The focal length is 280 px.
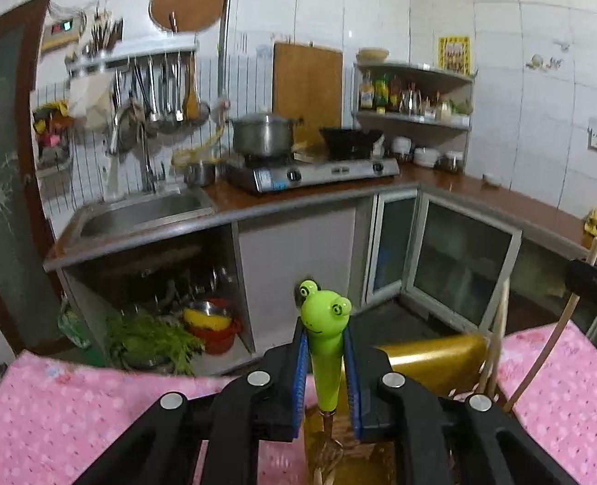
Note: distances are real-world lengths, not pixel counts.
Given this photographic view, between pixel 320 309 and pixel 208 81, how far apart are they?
1.334 metres

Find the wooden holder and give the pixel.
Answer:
(357, 482)

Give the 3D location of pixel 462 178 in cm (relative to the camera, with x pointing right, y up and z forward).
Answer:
(93.1, 38.2, 140.6)

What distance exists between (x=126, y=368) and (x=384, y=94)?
1838 millimetres

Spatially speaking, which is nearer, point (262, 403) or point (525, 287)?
point (262, 403)

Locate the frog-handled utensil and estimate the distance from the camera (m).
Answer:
(323, 330), 0.102 m

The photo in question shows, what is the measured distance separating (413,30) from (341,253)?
68.03 inches

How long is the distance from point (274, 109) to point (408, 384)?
1.453 metres

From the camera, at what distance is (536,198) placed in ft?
3.788

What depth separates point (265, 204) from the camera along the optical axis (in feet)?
2.909

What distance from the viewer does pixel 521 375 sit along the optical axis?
273 mm

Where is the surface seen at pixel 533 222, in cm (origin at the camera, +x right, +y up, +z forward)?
(90.6, 9.4, 82.1)

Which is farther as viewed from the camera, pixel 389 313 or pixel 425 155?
pixel 425 155

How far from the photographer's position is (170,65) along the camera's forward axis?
945mm

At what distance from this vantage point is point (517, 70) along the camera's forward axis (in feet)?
3.316

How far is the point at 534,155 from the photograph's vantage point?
1.106 m

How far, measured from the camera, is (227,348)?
3.436 feet

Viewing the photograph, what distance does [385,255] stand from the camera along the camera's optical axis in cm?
132.1
